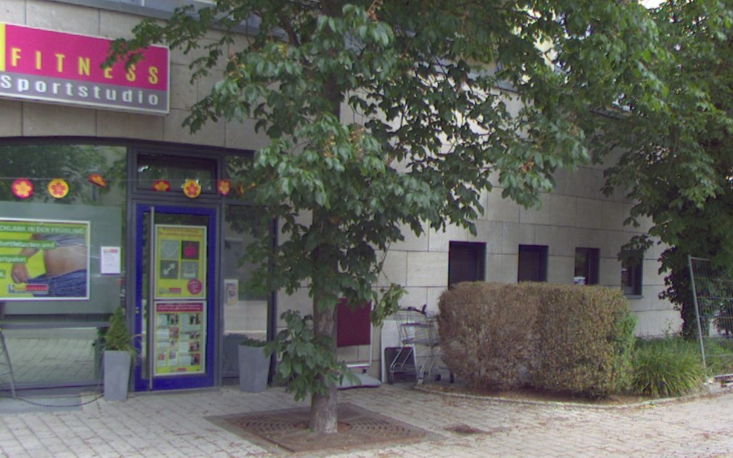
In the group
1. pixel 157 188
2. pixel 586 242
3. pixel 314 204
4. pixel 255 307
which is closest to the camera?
pixel 314 204

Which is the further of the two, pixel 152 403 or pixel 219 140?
pixel 219 140

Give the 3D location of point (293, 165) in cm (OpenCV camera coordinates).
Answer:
(-56, -48, 583)

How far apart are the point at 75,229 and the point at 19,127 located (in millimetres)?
1203

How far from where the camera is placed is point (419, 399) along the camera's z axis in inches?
345

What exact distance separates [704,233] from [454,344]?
14.3 feet

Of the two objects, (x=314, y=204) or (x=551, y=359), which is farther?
(x=551, y=359)

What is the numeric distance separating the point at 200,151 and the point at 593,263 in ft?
25.3

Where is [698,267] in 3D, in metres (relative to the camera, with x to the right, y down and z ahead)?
(5.46, 0.61, 11.96)

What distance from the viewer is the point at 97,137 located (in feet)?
28.3

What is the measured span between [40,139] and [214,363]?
10.5 ft

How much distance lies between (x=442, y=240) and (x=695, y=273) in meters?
3.96

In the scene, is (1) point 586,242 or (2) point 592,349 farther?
(1) point 586,242

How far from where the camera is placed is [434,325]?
35.5 ft

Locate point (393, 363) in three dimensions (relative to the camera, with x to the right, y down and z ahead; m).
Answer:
(0.38, 1.80, 10.12)

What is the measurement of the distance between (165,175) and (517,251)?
571cm

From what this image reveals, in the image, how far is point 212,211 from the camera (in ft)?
30.3

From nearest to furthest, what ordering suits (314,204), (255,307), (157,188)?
1. (314,204)
2. (157,188)
3. (255,307)

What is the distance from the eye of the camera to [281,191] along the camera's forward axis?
5.15m

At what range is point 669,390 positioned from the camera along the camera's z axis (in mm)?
9926

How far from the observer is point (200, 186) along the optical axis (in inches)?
358

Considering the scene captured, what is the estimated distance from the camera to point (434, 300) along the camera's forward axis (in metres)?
10.8

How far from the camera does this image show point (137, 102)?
334 inches
